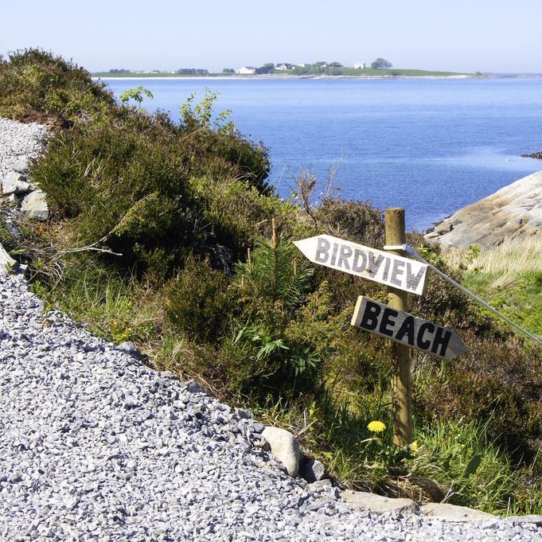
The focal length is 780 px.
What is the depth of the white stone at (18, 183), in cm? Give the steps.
Edges: (1, 185), (31, 185)
Actual size ≈ 29.5 cm
Size in the image = 31 - 1 = 30 px
Distance = focal length × actual size / size in the image = 780 × 29.5 / 30 = 767.0 cm
